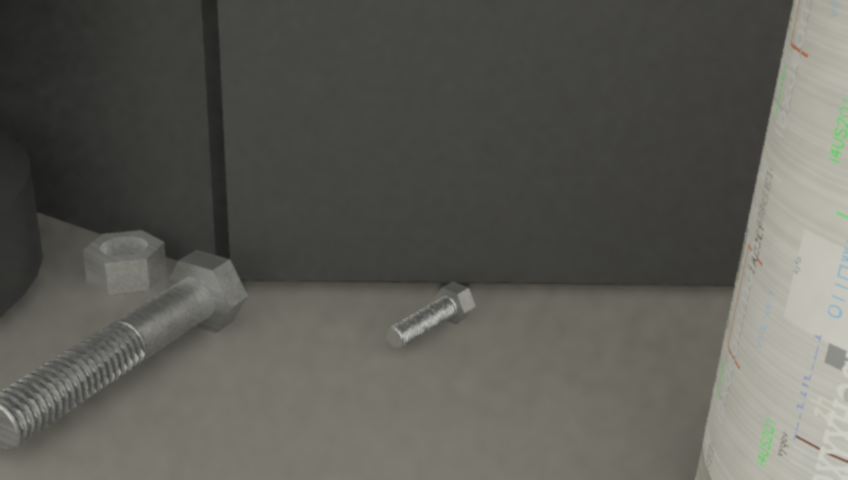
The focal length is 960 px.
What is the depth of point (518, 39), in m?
0.25
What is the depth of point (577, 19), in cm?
24.7
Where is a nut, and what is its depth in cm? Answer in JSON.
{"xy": [125, 269], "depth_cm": 26.7}
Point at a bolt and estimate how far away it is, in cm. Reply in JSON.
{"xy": [123, 345], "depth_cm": 22.3}
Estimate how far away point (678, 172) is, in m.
0.27
